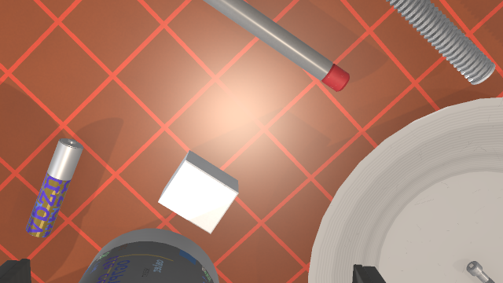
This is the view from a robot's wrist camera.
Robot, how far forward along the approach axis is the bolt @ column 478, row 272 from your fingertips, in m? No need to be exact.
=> 0.10 m
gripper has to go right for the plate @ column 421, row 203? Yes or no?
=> Yes
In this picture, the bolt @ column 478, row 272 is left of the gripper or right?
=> Right
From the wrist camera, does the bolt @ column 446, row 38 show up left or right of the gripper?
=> Right
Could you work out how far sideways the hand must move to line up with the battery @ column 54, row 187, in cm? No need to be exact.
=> Left 7 cm
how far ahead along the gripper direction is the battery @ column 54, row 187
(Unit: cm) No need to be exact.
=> 9 cm
